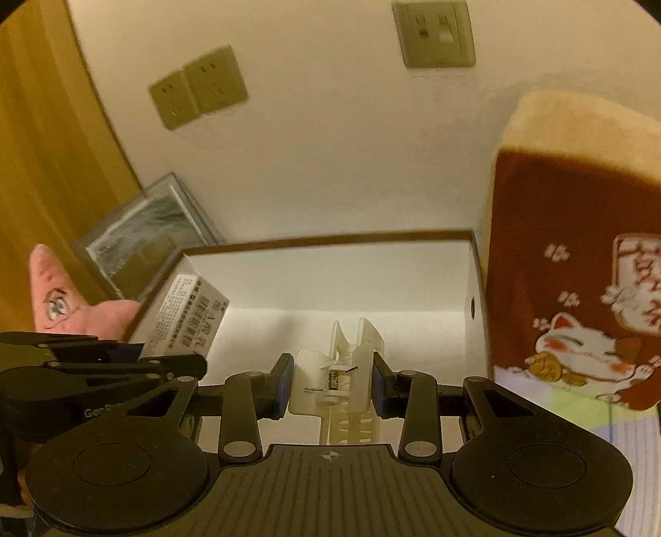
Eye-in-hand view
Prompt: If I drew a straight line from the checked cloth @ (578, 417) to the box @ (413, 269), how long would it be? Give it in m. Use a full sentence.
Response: In the real scene, the checked cloth @ (578, 417) and the box @ (413, 269) are separated by 0.235 meters, point to point.

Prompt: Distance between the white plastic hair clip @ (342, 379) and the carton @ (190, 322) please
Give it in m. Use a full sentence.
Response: Measured point to point, the white plastic hair clip @ (342, 379) and the carton @ (190, 322) are 0.120 meters apart.

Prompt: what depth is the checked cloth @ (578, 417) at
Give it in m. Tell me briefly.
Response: The checked cloth @ (578, 417) is at a depth of 0.207 meters.

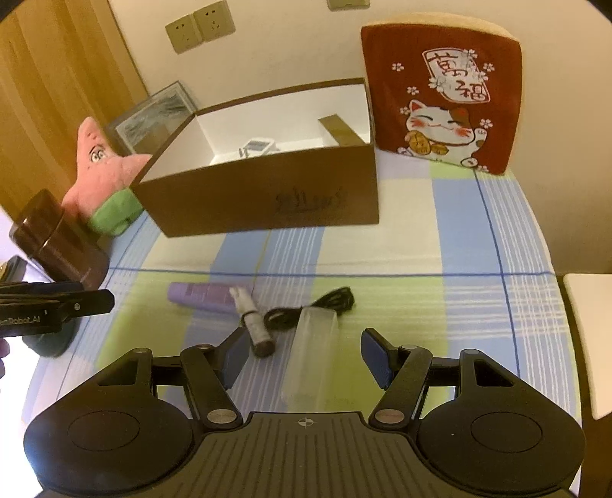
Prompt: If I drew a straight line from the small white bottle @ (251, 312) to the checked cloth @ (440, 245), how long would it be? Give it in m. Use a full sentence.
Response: In the real scene, the small white bottle @ (251, 312) and the checked cloth @ (440, 245) are separated by 0.232 meters, point to point.

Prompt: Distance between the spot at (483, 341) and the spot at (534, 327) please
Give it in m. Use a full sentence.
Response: Measured point to point, the spot at (483, 341) and the spot at (534, 327) are 0.068 meters apart.

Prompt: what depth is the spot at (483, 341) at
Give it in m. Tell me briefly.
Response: The spot at (483, 341) is at a depth of 0.237 meters.

